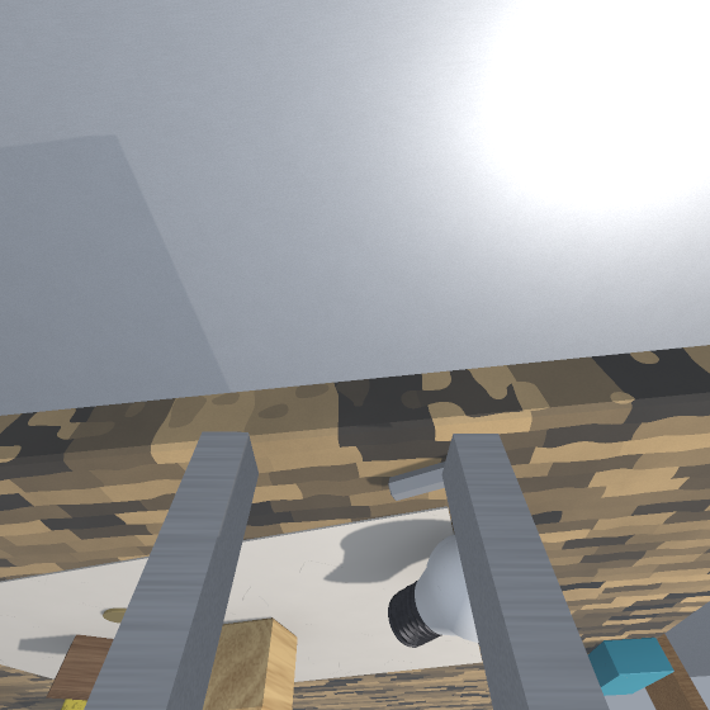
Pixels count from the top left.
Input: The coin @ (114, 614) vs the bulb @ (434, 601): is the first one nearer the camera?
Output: nope
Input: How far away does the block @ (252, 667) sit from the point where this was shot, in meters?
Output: about 0.232 m
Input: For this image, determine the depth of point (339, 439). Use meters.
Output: about 0.136 m
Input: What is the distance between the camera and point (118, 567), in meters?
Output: about 0.196 m
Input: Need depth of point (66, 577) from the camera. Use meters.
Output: about 0.202 m
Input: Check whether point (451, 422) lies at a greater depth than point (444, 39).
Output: nope
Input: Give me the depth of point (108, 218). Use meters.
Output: about 0.690 m
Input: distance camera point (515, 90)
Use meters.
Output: about 0.585 m
